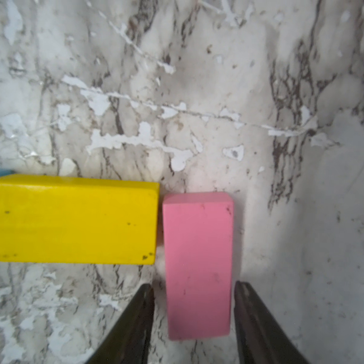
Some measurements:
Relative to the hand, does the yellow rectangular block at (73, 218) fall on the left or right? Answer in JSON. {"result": "left"}
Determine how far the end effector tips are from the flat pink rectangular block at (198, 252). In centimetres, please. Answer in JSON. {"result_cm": 2.6}
